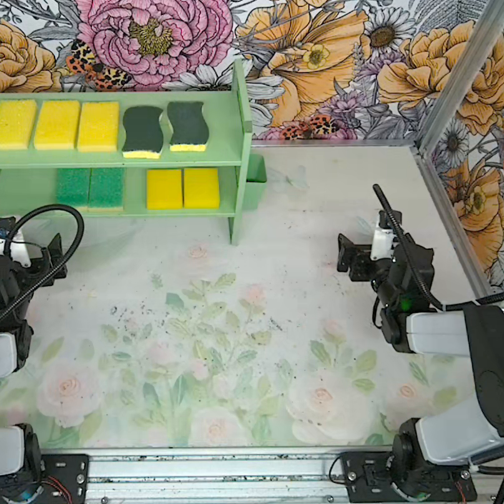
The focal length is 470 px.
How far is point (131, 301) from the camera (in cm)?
95.6
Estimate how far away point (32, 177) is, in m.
1.008
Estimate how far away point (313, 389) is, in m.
0.847
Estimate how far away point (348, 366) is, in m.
0.875
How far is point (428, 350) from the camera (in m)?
0.662
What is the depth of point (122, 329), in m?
0.918
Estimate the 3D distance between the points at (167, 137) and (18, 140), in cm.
26.6
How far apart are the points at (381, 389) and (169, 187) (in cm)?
53.6
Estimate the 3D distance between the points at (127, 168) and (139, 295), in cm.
26.6
